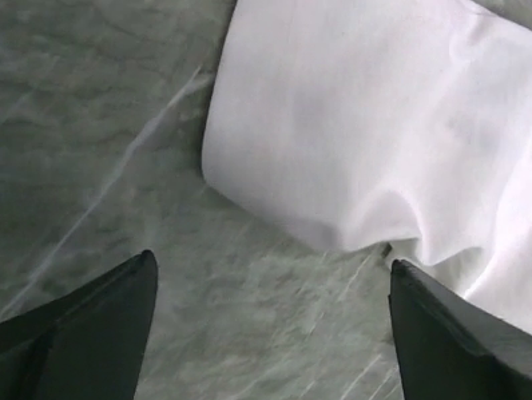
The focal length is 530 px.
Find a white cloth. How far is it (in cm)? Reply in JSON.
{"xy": [384, 110], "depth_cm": 17.8}
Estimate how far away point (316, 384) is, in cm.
27.5
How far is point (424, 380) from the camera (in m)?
0.108
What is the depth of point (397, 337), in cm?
13.5
